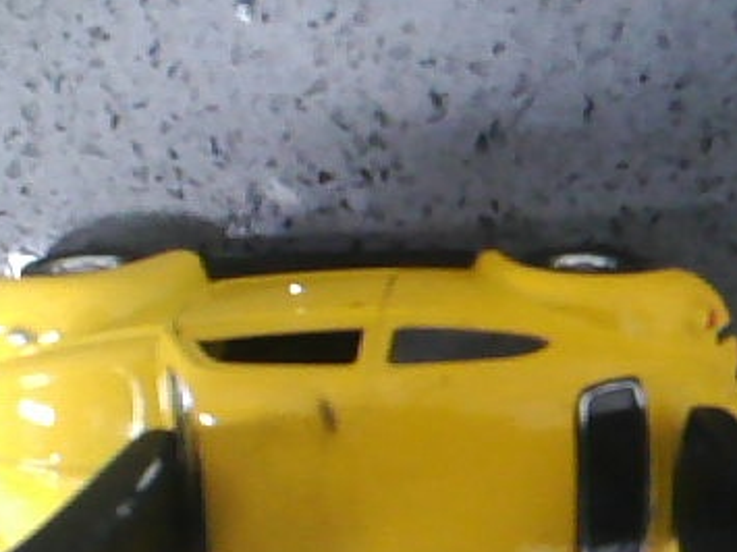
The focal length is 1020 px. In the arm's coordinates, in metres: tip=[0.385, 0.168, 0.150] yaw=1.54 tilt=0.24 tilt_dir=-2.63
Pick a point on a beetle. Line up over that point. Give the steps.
Beetle: pixel (358, 451)
Going straight down, the gripper lands at: (452, 499)
Error right in the image ≈ -0.009 m
Error up in the image ≈ 0.008 m
Image right, in the arm's axes = (cos(yaw), sin(yaw)) = (cos(1.54), sin(1.54)) = (0.031, 1.000)
Image up, in the arm's axes = (-sin(yaw), cos(yaw)) = (-1.000, 0.031)
Move = error right × image right + error up × image up = -0.009 × (0.031, 1.000) + 0.008 × (-1.000, 0.031) = (-0.008, -0.009) m
Target = tip + move = (0.385, 0.168) + (-0.008, -0.009) = (0.377, 0.159) m
Length of the move = √((-0.008)² + (-0.009)²) = 0.012 m
Already lined up (within 0.02 m)? 0.012 < 0.02, so yes
